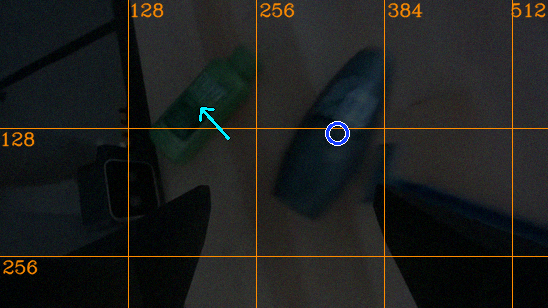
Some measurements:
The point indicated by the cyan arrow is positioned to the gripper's left.
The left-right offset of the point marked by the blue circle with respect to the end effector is twenty-six millimetres right.
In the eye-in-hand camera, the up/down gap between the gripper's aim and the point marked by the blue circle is twelve millimetres up.
